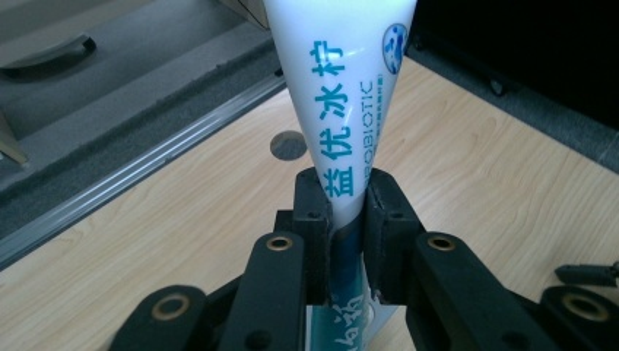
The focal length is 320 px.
- lens-to-table located at <473, 163> distance: 39.4 centimetres
- nearer the camera, the tube or the point at <454, 190>: The tube
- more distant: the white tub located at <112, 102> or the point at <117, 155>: Not in the image
